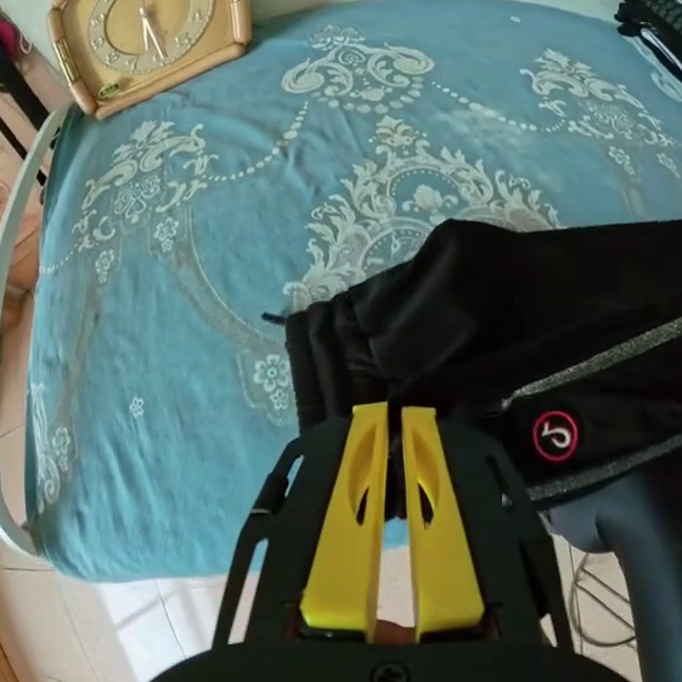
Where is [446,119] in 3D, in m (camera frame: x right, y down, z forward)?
(0.150, -0.361, 0.480)

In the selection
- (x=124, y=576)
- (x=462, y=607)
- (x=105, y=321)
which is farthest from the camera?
(x=105, y=321)

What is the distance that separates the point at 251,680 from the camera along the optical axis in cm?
3.7

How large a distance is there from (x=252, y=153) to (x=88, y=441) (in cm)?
49.0

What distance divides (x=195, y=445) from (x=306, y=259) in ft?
0.862

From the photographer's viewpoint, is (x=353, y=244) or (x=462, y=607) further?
(x=353, y=244)

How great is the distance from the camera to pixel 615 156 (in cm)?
42.9

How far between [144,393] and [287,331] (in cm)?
22.3

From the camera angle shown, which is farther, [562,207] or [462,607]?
[562,207]

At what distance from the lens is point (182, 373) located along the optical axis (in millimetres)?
413

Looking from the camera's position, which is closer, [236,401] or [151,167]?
[236,401]

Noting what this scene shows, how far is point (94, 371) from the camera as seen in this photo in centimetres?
44.4

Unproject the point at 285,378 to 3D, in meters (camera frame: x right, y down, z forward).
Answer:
(-0.064, 0.041, 0.387)

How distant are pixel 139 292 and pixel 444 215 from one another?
0.434 m

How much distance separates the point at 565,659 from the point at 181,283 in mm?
514

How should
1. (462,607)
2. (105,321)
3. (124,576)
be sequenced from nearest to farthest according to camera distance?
1. (462,607)
2. (124,576)
3. (105,321)

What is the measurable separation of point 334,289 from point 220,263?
166mm

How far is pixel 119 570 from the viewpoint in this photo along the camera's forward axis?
35.0 centimetres

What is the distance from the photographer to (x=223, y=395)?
1.293 feet

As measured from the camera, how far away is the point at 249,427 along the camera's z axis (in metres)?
0.376

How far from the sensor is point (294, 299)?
0.417 meters

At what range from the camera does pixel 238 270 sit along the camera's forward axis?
0.444 metres

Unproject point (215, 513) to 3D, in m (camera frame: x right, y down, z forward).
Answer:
(-0.153, 0.192, 0.353)
